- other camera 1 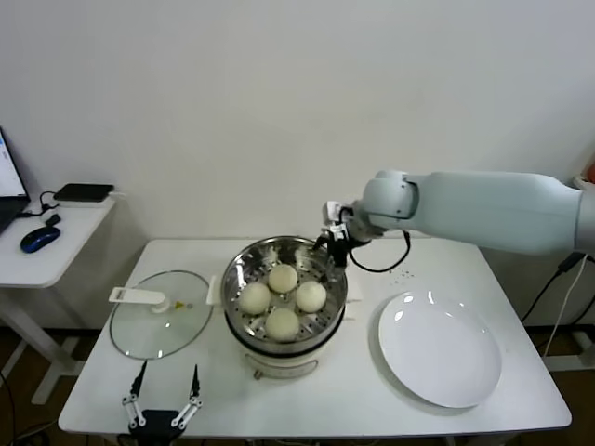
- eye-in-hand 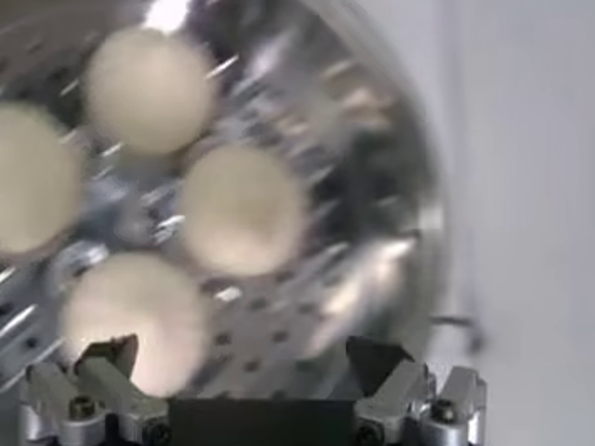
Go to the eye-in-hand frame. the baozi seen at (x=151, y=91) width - 8 cm
